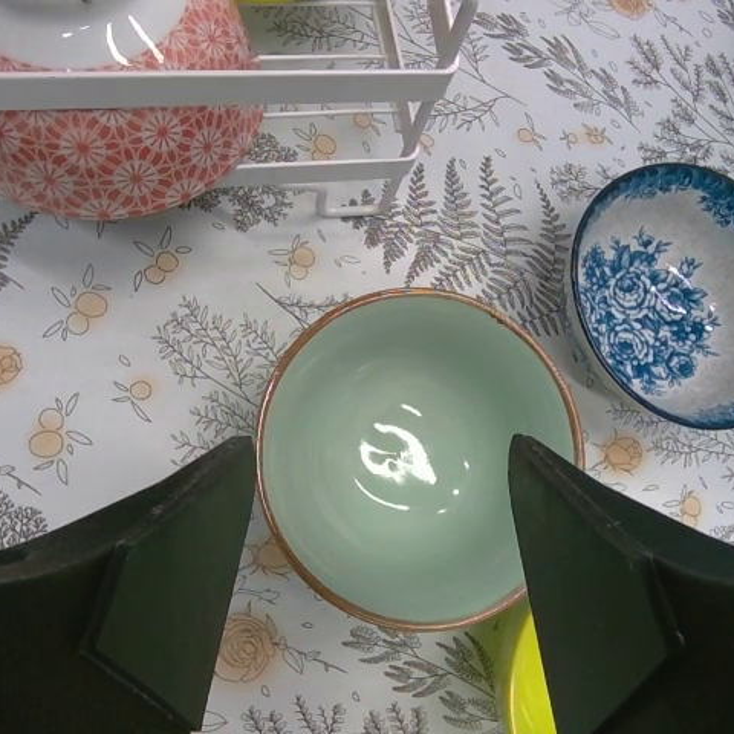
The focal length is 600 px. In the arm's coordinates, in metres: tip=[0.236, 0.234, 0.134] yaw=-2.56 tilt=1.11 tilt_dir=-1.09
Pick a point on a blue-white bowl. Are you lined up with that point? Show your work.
Blue-white bowl: pixel (688, 305)
Spot straight below the gripper: (336, 474)
Offset right in the image: about 0.178 m
Offset up in the image: about 0.087 m
Image right, in the arm's axes = (cos(yaw), sin(yaw)) = (cos(-2.56), sin(-2.56)) = (-0.836, -0.549)
Image up, in the arm's axes = (-sin(yaw), cos(yaw)) = (0.549, -0.836)
Move = offset right * image right + offset up * image up = 0.178 * (-0.836, -0.549) + 0.087 * (0.549, -0.836) = (-0.101, -0.170) m
New position = tip + move = (0.236, 0.234) + (-0.101, -0.170) = (0.135, 0.064) m
Length of the move = sqrt((-0.101)^2 + (-0.170)^2) = 0.198 m
Lined up (within 0.02 m)? 0.198 >= 0.02, so no
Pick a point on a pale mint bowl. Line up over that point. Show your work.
Pale mint bowl: pixel (396, 401)
Spot straight below the gripper: (336, 474)
Offset right in the image: about 0.025 m
Offset up in the image: about 0.030 m
Image right, in the arm's axes = (cos(yaw), sin(yaw)) = (cos(-2.56), sin(-2.56)) = (-0.836, -0.549)
Image up, in the arm's axes = (-sin(yaw), cos(yaw)) = (0.549, -0.836)
Move = offset right * image right + offset up * image up = 0.025 * (-0.836, -0.549) + 0.030 * (0.549, -0.836) = (-0.004, -0.039) m
New position = tip + move = (0.236, 0.234) + (-0.004, -0.039) = (0.232, 0.195) m
Length of the move = sqrt((-0.004)^2 + (-0.039)^2) = 0.039 m
Lined up before the move (within 0.02 m)? 0.039 >= 0.02, so no
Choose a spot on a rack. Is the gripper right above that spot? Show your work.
Rack: pixel (390, 87)
Spot straight below the gripper: (336, 474)
Offset right in the image: about 0.006 m
Offset up in the image: about 0.116 m
Image right, in the arm's axes = (cos(yaw), sin(yaw)) = (cos(-2.56), sin(-2.56)) = (-0.836, -0.549)
Image up, in the arm's axes = (-sin(yaw), cos(yaw)) = (0.549, -0.836)
Move = offset right * image right + offset up * image up = 0.006 * (-0.836, -0.549) + 0.116 * (0.549, -0.836) = (0.059, -0.100) m
New position = tip + move = (0.236, 0.234) + (0.059, -0.100) = (0.295, 0.134) m
Length of the move = sqrt(0.059^2 + (-0.100)^2) = 0.116 m
Lined up (within 0.02 m)? 0.116 >= 0.02, so no
